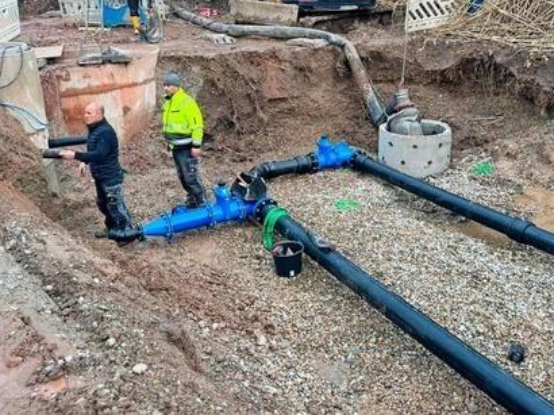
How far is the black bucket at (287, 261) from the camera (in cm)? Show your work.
Endpoints: (288, 240), (288, 278)
Actual span ≈ 33.7 cm
Span in pixels = 278 - 240 = 38 px
Focal length ≈ 640 px
Depth = focal length · actual span / span in pixels = 640 · 33.7 / 38 = 567.6 cm
